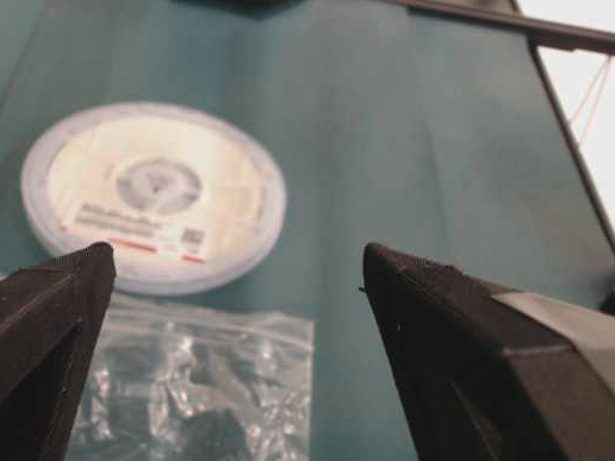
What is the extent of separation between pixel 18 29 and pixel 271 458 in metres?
0.36

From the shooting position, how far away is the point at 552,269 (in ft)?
1.59

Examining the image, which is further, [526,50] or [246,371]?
[526,50]

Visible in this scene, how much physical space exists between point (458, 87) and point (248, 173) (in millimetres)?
217

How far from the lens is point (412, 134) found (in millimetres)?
549

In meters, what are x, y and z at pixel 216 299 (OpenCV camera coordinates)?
(-0.049, 0.037, 0.407)

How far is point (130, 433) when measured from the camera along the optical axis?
13.57 inches

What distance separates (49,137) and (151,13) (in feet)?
0.56

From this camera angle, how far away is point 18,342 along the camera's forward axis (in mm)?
101

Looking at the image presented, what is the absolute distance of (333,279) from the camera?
0.44m

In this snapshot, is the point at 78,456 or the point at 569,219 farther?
the point at 569,219

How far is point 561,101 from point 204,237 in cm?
34.6

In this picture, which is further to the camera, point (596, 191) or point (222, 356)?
point (596, 191)

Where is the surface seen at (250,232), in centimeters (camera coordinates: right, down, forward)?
(-3.3, 0.1, 44.2)

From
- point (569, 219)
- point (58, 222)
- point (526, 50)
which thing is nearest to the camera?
point (58, 222)

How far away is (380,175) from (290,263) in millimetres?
109

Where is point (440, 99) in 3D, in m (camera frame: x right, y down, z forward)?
(0.102, -0.101, 0.588)

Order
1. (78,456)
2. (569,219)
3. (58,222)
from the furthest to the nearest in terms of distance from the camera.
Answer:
(569,219), (58,222), (78,456)

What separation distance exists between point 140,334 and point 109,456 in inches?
2.64

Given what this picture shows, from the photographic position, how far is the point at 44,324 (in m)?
0.11

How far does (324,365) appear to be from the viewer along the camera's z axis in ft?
1.30

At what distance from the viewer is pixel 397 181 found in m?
0.51

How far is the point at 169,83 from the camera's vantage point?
528 mm
